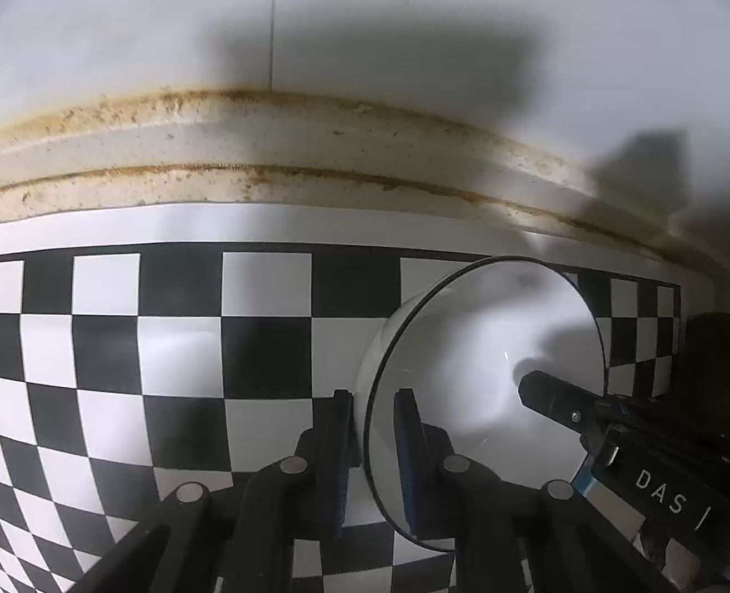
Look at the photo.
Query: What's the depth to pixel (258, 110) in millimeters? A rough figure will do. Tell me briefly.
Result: Estimated at 131 millimeters.
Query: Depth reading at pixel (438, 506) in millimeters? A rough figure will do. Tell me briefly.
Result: About 66 millimeters from the camera.
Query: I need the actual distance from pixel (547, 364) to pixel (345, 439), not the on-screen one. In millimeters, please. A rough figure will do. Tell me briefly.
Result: Roughly 116 millimeters in a straight line.
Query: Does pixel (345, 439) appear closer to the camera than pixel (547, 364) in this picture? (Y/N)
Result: Y
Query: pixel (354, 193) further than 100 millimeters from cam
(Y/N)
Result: Y
